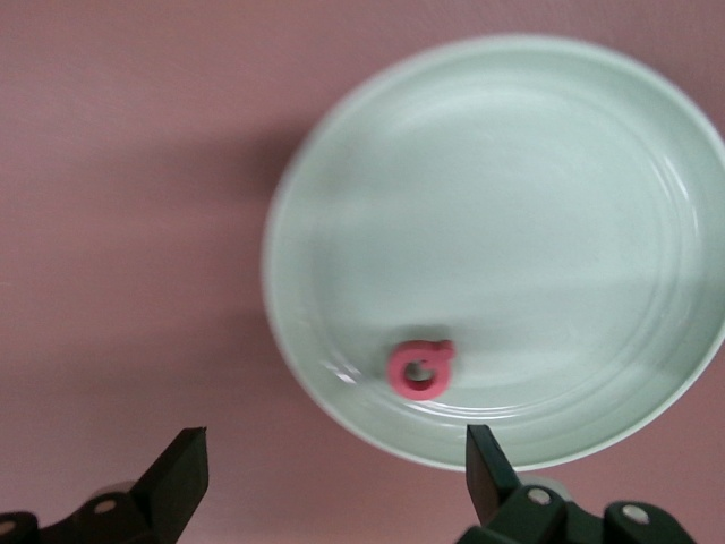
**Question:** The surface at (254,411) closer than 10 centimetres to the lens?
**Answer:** No.

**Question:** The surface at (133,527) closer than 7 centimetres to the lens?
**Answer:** No.

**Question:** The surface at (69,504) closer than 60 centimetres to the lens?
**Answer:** Yes.

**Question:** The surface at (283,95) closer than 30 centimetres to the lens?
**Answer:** Yes.

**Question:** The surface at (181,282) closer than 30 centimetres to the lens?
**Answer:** Yes.

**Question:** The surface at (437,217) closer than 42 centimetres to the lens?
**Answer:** Yes.

